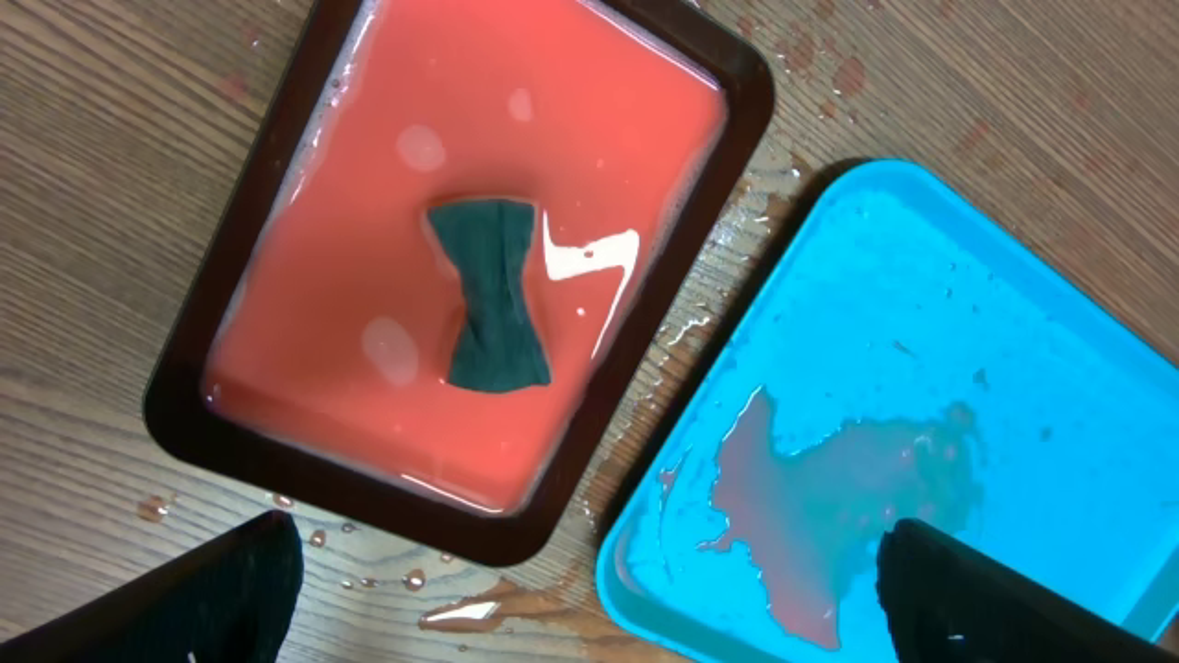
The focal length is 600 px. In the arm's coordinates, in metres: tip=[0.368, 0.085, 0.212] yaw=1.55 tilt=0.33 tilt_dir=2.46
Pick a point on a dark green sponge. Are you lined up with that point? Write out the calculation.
Dark green sponge: pixel (492, 293)
Going straight down, the gripper lands at: (505, 327)
Gap right in the picture ~ -0.005 m
Gap up in the picture ~ 0.016 m
Picture right, in the arm's axes = (cos(yaw), sin(yaw)) = (cos(1.55), sin(1.55)) = (0.021, 1.000)
Picture up, in the arm's axes = (-sin(yaw), cos(yaw)) = (-1.000, 0.021)
Move = gap right * picture right + gap up * picture up = -0.005 * (0.021, 1.000) + 0.016 * (-1.000, 0.021) = (-0.016, -0.005) m
Goal = tip + move = (0.368, 0.085) + (-0.016, -0.005) = (0.352, 0.080) m
Distance to move = sqrt((-0.016)**2 + (-0.005)**2) = 0.017 m
Lined up (within 0.02 m)? 0.017 < 0.02, so yes
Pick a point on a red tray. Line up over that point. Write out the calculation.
Red tray: pixel (220, 277)
Going straight down, the gripper lands at: (505, 327)
Gap right in the picture ~ -0.121 m
Gap up in the picture ~ 0.024 m
Picture right, in the arm's axes = (cos(yaw), sin(yaw)) = (cos(1.55), sin(1.55)) = (0.021, 1.000)
Picture up, in the arm's axes = (-sin(yaw), cos(yaw)) = (-1.000, 0.021)
Move = gap right * picture right + gap up * picture up = -0.121 * (0.021, 1.000) + 0.024 * (-1.000, 0.021) = (-0.027, -0.120) m
Goal = tip + move = (0.368, 0.085) + (-0.027, -0.120) = (0.341, -0.035) m
Distance to move = sqrt((-0.027)**2 + (-0.120)**2) = 0.123 m
Lined up to begin with (within 0.02 m)? 0.123 >= 0.02, so no
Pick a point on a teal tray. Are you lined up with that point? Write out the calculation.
Teal tray: pixel (1032, 277)
Going straight down, the gripper lands at: (505, 327)
Gap right in the picture ~ 0.307 m
Gap up in the picture ~ 0.018 m
Picture right, in the arm's axes = (cos(yaw), sin(yaw)) = (cos(1.55), sin(1.55)) = (0.021, 1.000)
Picture up, in the arm's axes = (-sin(yaw), cos(yaw)) = (-1.000, 0.021)
Move = gap right * picture right + gap up * picture up = 0.307 * (0.021, 1.000) + 0.018 * (-1.000, 0.021) = (-0.012, 0.307) m
Goal = tip + move = (0.368, 0.085) + (-0.012, 0.307) = (0.356, 0.392) m
Distance to move = sqrt((-0.012)**2 + 0.307**2) = 0.307 m
Lined up (within 0.02 m)? 0.307 >= 0.02, so no
